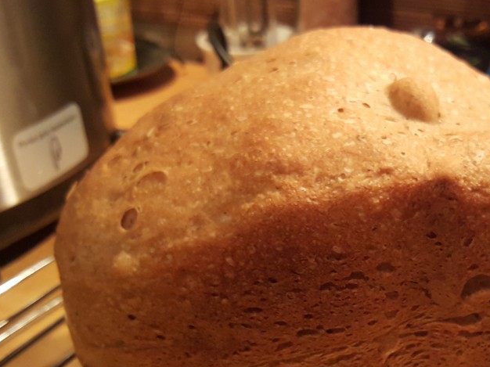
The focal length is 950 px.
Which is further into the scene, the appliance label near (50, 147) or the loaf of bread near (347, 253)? the appliance label
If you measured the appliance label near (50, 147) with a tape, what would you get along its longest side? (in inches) approximately 1.6 in
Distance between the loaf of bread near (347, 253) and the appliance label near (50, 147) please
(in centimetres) approximately 20.3 cm
